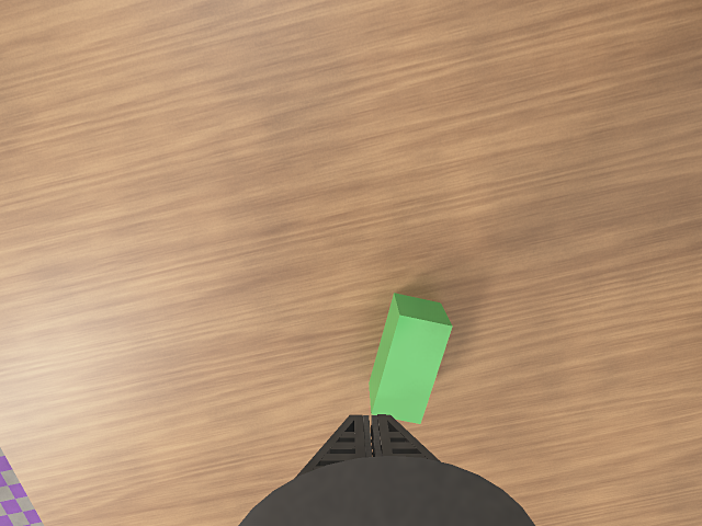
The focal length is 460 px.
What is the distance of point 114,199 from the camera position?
0.217 metres

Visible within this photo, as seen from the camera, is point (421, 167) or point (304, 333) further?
point (304, 333)

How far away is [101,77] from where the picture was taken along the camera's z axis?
200mm

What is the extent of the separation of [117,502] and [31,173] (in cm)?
18.9

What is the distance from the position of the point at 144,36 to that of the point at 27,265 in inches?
4.85

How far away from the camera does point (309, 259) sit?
0.226 meters

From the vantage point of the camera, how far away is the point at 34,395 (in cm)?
24.8

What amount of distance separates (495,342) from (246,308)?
12.9 cm

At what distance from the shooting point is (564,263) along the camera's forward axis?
227mm

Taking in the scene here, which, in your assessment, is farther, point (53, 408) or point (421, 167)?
point (53, 408)

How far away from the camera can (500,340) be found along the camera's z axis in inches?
9.44

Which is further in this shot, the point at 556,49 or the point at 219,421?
the point at 219,421

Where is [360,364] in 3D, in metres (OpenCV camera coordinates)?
(0.005, 0.053, 0.244)

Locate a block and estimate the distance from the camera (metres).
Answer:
(408,357), 0.212 metres

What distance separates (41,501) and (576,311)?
12.46 inches

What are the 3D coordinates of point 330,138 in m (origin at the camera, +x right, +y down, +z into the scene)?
(-0.009, -0.056, 0.209)

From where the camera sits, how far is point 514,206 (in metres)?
0.219

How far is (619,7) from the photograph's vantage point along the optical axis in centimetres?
19.4
